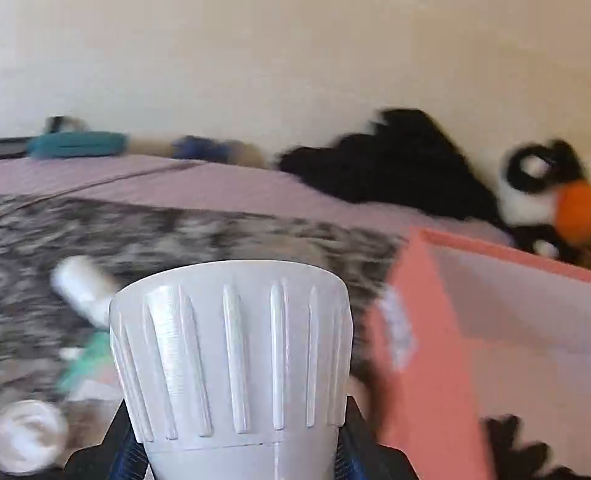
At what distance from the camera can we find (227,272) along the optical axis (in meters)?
0.084

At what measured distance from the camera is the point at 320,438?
0.280 feet

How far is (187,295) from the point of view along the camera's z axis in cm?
8.2

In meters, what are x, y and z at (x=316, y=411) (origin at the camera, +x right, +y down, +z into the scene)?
(0.006, 0.038, 0.086)

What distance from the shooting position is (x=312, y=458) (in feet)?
0.270

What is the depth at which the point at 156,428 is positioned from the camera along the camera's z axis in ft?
0.259

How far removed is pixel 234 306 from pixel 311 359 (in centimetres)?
2.2

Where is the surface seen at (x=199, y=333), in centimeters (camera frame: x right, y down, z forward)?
(-2.0, 1.9, 8.0)

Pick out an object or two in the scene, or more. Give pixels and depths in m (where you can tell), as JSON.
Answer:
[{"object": "round white lid", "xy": [26, 435]}, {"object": "white tube", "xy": [81, 284]}, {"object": "white cup", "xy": [232, 364], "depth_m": 0.080}, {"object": "pink box", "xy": [433, 364]}]

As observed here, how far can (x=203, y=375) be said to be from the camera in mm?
79

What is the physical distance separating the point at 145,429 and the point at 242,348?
0.031 meters

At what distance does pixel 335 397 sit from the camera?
0.092 m

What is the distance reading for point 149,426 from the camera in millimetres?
80

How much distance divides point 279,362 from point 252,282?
1.8cm
